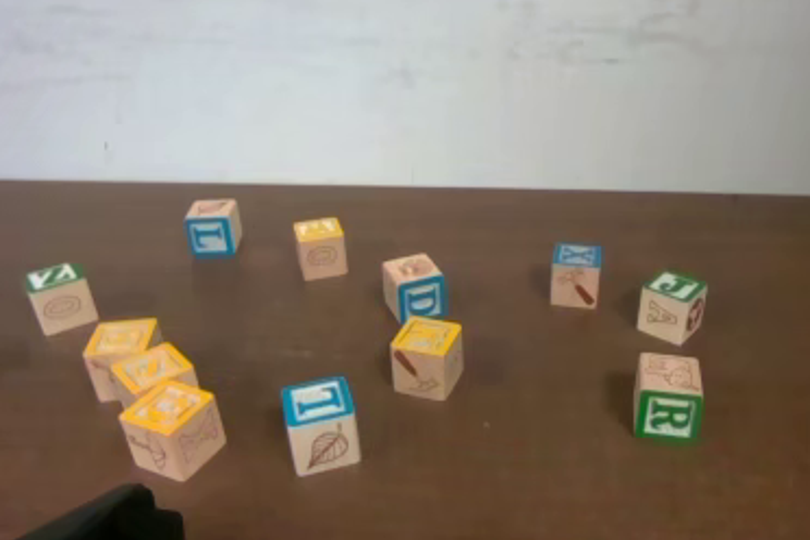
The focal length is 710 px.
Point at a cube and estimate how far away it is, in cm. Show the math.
Position in the image: (173, 425)
Edge pixels: (135, 458), (213, 403)
Span in pixels = √((213 - 135)² + (458 - 403)²) = 95 px
True span ≈ 4.5 cm
Distance from the camera = focal length × true span / span in pixels = 710 × 4.5 / 95 = 33.6 cm
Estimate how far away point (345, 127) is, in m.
0.607
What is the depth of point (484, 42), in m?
0.569
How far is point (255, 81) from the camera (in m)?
0.587
